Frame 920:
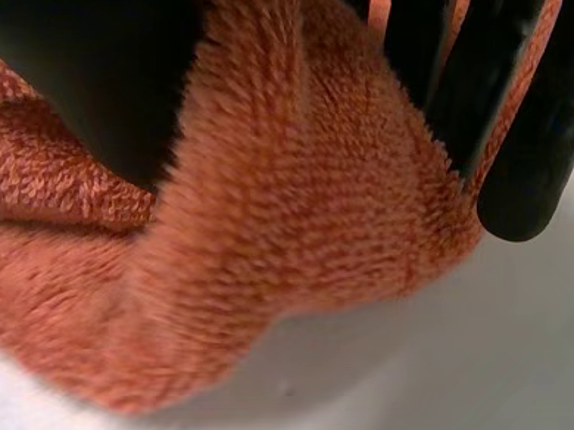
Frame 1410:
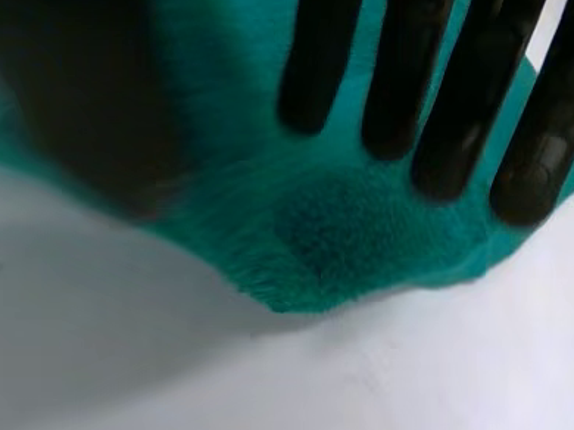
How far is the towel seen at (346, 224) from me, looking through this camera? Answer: 21.8 cm
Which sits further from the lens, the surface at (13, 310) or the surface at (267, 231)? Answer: the surface at (267, 231)
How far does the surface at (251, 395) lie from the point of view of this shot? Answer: 16.5 cm
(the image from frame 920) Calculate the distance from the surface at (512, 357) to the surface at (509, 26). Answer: 6.9 cm
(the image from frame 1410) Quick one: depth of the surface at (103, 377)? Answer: 14.5 cm
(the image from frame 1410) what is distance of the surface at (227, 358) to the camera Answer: 16.6 cm
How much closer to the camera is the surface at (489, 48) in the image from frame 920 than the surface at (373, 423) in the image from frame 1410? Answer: 6.3 cm
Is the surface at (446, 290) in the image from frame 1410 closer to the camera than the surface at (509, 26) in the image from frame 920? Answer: no
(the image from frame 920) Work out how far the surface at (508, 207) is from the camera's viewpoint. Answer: 11.6 cm
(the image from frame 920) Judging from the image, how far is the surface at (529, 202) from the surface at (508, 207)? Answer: 0.4 cm
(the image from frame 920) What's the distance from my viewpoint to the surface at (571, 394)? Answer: 10.4 cm
